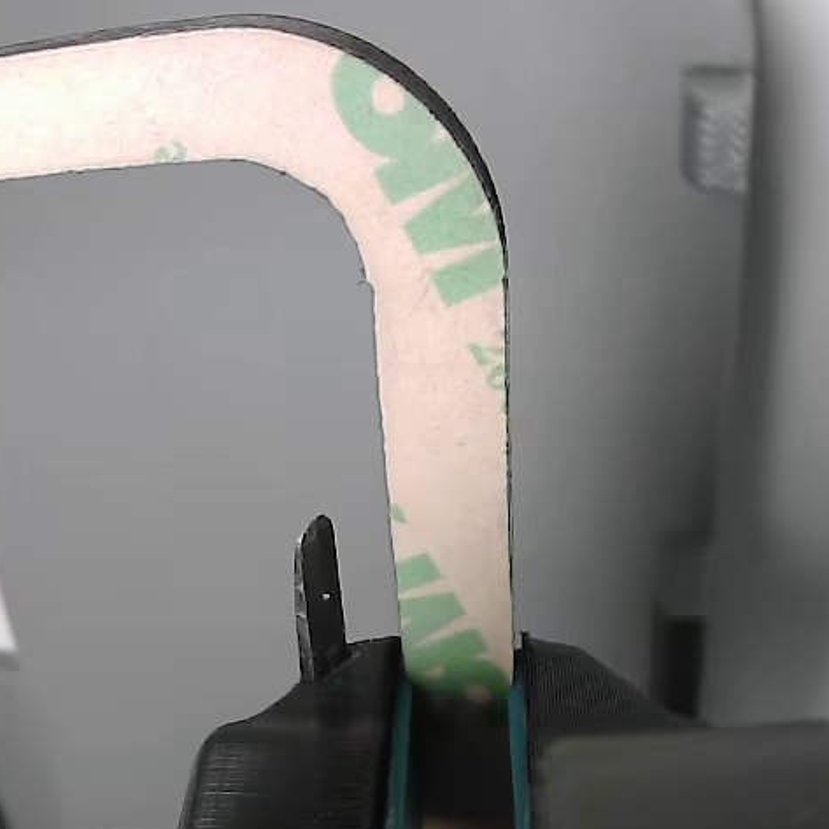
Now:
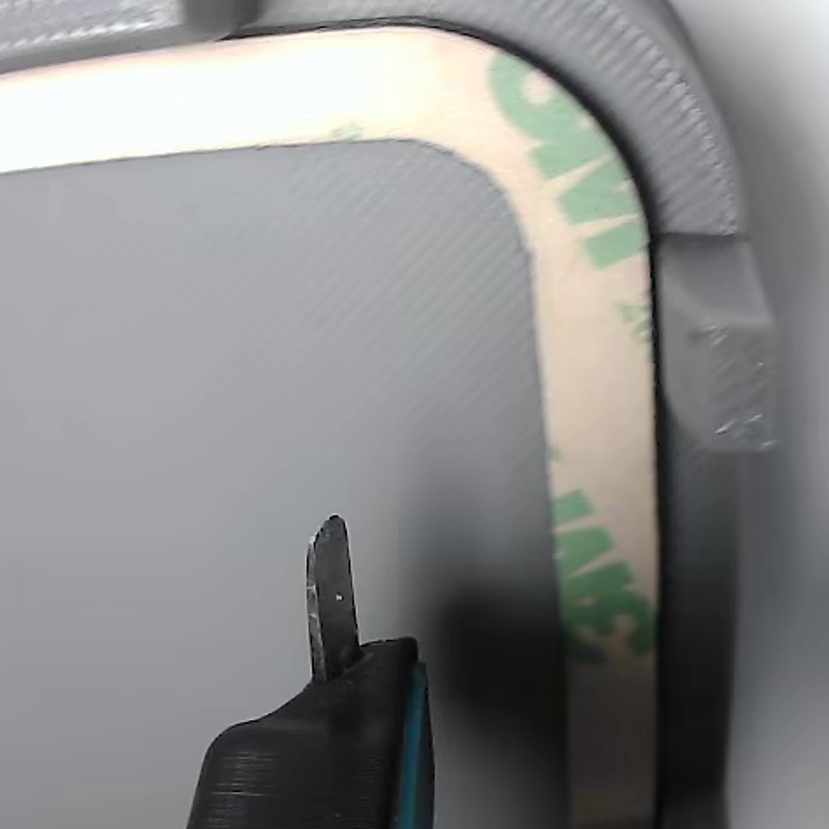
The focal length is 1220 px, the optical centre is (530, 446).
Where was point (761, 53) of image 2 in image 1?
out of view
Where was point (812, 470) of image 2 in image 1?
[811, 299]
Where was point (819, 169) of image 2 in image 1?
[808, 45]
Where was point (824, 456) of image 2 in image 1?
[821, 287]
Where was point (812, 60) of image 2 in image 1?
out of view
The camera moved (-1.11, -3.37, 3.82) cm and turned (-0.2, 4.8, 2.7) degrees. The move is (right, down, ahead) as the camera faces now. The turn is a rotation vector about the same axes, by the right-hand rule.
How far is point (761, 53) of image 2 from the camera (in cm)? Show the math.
In image 1: out of view, so can't triangulate
Estimated depth: about 15.1 cm
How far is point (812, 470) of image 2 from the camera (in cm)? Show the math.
In image 1: (811, 299)
Lens distortion: too large to triangulate
Estimated depth: about 18.3 cm
